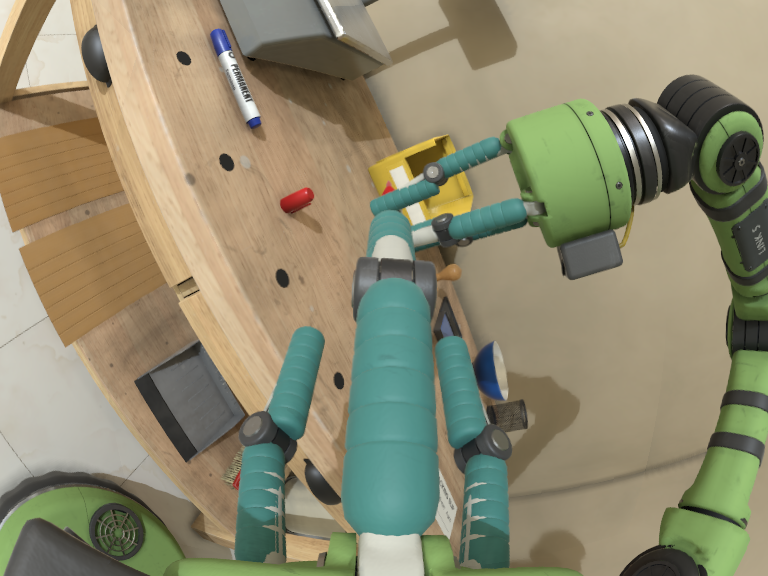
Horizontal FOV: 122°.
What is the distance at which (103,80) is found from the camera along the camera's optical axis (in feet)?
0.919

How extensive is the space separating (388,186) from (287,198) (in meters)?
0.128

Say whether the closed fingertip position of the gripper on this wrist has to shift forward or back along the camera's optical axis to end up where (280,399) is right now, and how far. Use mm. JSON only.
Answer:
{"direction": "back", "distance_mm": 19}

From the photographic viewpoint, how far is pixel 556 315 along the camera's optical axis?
33.68 inches

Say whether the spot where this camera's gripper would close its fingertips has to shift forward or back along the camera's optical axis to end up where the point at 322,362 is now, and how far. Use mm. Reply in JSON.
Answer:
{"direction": "forward", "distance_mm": 215}

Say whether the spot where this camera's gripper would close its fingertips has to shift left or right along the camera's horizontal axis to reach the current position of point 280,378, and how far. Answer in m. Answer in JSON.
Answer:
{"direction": "left", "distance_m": 0.036}

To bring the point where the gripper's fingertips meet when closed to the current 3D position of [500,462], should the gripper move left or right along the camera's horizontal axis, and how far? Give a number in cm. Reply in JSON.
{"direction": "right", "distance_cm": 3.7}

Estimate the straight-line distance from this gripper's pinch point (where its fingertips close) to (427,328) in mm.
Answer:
70

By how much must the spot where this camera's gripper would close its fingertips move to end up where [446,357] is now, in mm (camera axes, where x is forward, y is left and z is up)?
(7, -25, -13)

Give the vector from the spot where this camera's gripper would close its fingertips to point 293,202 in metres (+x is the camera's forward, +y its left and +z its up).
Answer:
(0.214, 0.090, 0.099)

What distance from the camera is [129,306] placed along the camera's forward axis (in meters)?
0.723

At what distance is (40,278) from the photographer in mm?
518

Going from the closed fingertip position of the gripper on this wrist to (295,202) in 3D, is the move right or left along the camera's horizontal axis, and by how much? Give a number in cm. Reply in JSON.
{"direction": "left", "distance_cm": 8.7}

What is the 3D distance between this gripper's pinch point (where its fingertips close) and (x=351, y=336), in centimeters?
28.1

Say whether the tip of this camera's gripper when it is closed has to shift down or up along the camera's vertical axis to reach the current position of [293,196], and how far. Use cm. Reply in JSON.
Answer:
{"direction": "up", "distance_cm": 10.5}

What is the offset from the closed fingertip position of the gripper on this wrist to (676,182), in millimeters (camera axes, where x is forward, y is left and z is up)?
(22, -168, 75)

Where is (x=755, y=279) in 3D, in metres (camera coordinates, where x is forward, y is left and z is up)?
(0.195, -0.326, 0.007)

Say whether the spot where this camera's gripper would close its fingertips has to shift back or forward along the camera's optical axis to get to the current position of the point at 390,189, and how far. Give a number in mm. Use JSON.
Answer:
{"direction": "forward", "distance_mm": 132}
